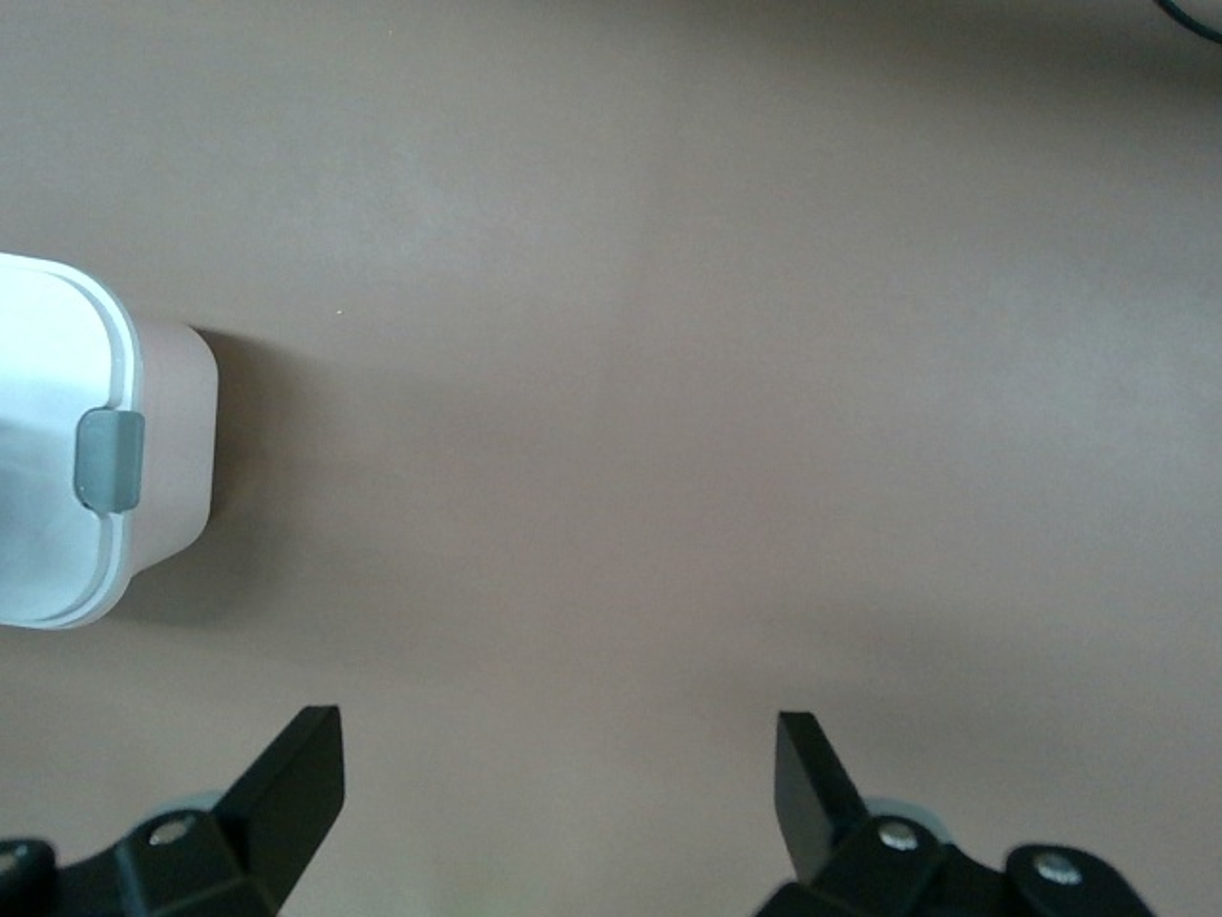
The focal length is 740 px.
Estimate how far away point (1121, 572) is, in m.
0.586
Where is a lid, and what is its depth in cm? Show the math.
Location: (69, 358)
Opposite edges: (71, 268), (71, 623)
Size in the image = 623 - 268 = 355 px
True size ≈ 22.7 cm
Distance = focal length · true size / size in the image = 740 · 22.7 / 355 = 47.3 cm
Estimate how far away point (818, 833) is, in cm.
12.1
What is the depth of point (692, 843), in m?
0.631
